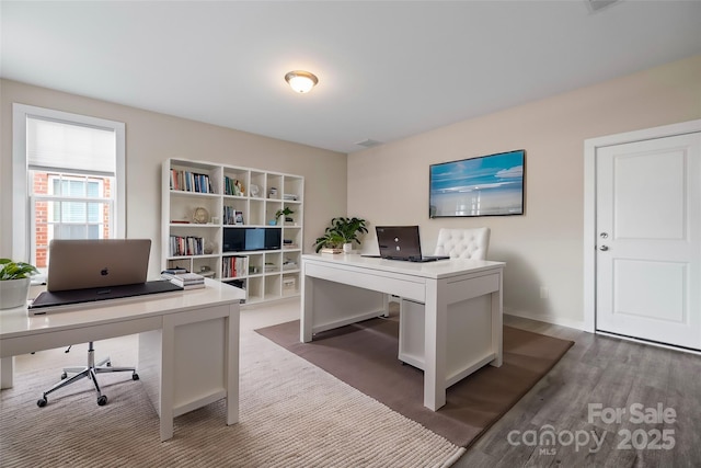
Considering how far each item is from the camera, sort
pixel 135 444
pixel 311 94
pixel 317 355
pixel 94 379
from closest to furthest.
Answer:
pixel 135 444, pixel 94 379, pixel 317 355, pixel 311 94

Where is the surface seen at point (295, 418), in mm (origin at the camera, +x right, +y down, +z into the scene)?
(-303, 1009, 1650)

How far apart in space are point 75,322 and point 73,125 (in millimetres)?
3131

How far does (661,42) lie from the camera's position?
230 centimetres

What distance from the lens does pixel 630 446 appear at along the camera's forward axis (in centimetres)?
145

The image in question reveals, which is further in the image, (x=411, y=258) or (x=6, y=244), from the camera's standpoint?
(x=6, y=244)

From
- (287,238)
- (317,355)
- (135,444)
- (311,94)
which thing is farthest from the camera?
(287,238)

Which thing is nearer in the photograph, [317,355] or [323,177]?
[317,355]

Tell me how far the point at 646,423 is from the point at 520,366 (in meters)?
0.72

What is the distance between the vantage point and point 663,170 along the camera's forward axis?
2625mm

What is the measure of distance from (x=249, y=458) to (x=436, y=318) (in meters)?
1.13

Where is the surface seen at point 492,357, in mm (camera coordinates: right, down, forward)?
(1059, 924, 2246)

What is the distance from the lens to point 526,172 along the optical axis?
3.44 m

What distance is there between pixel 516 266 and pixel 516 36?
2.38 m

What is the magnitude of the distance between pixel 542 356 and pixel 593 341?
77cm

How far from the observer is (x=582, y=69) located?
267cm

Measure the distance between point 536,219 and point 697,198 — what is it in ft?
3.91

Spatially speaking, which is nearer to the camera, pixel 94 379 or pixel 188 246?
pixel 94 379

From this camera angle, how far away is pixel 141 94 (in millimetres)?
3170

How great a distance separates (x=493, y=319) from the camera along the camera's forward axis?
227 centimetres

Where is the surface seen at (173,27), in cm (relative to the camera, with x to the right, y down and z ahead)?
(-125, -146, 213)

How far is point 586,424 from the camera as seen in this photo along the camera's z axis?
1596 mm

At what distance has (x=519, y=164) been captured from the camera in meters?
3.47
